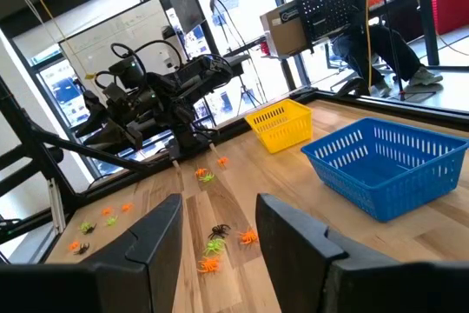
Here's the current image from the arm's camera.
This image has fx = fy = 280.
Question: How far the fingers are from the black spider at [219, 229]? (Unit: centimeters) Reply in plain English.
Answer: Around 32.5cm, I'd say.

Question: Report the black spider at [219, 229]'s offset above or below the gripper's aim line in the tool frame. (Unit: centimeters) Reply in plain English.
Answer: Go 19.3cm down.

